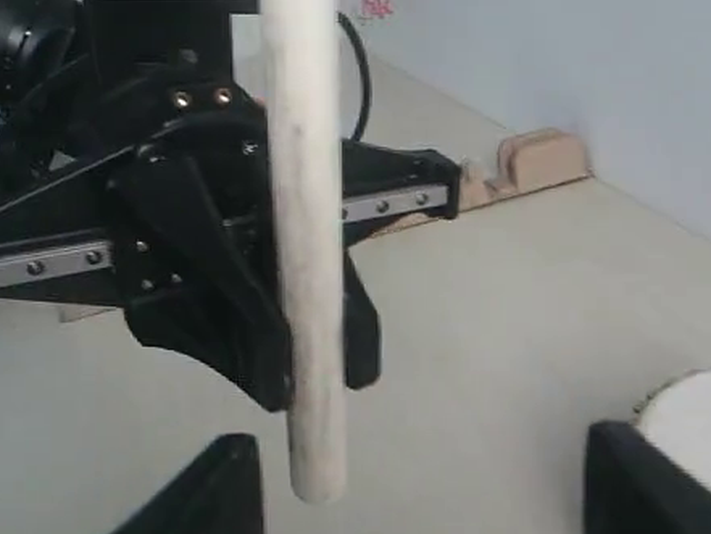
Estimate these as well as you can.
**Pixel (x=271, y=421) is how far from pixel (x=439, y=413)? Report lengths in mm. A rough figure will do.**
123mm

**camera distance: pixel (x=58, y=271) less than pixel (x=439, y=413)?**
yes

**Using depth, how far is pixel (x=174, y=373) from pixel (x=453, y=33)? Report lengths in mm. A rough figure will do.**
704mm

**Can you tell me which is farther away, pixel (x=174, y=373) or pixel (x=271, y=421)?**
pixel (x=174, y=373)

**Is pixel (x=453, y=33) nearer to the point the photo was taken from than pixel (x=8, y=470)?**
no

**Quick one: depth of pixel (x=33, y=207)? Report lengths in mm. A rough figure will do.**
217mm

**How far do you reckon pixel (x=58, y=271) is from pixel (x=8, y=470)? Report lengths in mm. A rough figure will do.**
443mm

